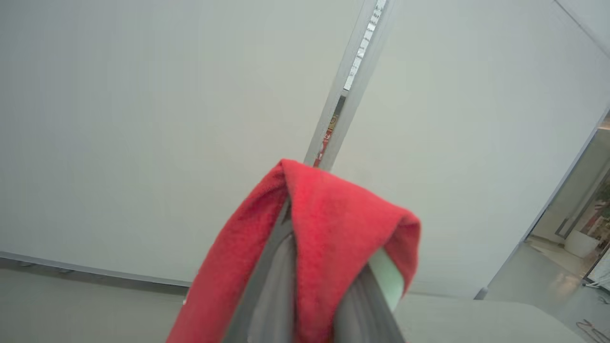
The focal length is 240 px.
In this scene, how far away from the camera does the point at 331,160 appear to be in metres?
0.663

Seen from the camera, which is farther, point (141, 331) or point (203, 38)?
point (141, 331)

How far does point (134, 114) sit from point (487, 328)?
3.124 ft

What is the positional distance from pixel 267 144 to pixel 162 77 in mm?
277

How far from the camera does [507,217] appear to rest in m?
0.857

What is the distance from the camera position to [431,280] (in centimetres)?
89.3

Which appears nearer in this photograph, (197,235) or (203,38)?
(203,38)

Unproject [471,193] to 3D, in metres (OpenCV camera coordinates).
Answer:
(0.564, 0.075, 0.784)

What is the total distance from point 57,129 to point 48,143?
0.142 ft

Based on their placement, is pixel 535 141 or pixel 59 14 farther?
pixel 535 141

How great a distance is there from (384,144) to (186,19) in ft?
1.860

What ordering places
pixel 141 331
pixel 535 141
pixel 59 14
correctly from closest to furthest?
pixel 59 14 < pixel 141 331 < pixel 535 141

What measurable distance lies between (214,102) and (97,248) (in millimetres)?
514

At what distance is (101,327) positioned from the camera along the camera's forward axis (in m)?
0.550

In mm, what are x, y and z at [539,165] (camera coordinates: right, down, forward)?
(833, -23, 799)

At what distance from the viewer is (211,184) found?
24.33 inches

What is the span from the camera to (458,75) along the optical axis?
24.92 inches

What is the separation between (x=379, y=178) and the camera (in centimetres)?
70.5

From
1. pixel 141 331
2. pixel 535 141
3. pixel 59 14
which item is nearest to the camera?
pixel 59 14

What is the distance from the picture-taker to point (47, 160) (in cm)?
51.7

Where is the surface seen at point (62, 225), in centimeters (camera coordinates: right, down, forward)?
(-62.3, 13.9, 57.3)

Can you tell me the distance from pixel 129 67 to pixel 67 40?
0.124 meters

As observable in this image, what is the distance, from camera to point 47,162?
517 millimetres
